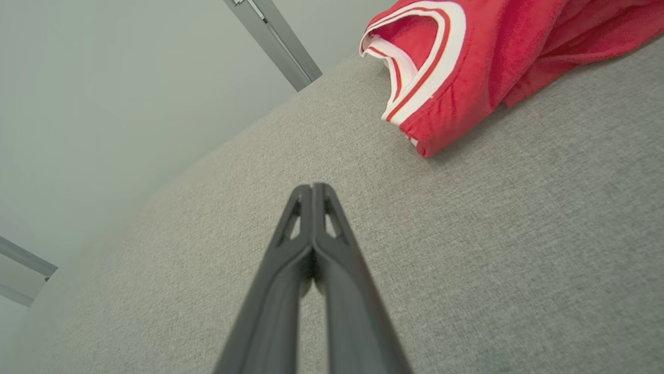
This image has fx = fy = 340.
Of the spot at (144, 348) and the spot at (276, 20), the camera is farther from the spot at (276, 20).
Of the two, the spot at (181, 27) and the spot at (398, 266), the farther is the spot at (181, 27).
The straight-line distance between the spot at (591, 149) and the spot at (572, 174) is 18 millimetres.
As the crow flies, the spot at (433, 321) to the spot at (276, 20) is 581 millimetres.
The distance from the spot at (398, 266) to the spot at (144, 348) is 223 millimetres.
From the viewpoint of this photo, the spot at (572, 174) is 182 millimetres away.
